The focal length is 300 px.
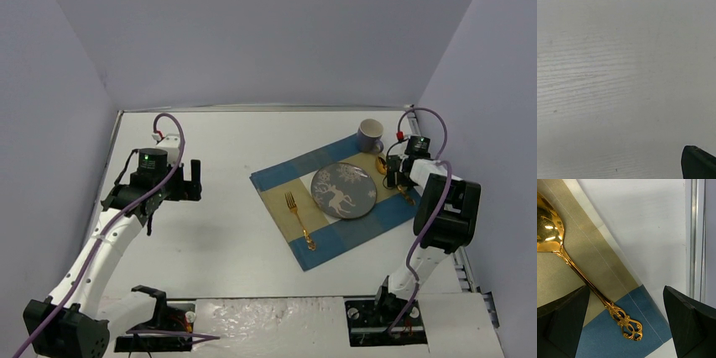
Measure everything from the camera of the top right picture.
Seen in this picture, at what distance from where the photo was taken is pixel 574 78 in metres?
0.32

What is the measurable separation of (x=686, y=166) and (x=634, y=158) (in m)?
0.19

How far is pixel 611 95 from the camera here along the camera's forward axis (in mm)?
324

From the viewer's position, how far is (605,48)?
0.33 metres

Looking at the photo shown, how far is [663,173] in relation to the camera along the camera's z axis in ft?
1.07

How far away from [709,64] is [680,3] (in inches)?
2.92

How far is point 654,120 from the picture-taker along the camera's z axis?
1.079ft

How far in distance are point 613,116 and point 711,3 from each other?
166 millimetres

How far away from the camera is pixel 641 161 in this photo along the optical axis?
324 mm

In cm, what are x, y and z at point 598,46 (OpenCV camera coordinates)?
(-3.1, -4.5, 32.4)

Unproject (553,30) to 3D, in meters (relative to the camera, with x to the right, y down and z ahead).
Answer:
(-0.078, -0.062, 0.318)

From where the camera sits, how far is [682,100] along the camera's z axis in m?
0.34

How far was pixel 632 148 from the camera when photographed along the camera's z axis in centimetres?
32.4

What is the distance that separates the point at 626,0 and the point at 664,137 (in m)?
0.15

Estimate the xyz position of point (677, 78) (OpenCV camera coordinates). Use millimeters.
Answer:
(56, -11, 335)

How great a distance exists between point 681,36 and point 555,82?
0.480 feet

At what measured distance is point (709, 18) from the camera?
0.34 m

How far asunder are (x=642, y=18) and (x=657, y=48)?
0.120 feet
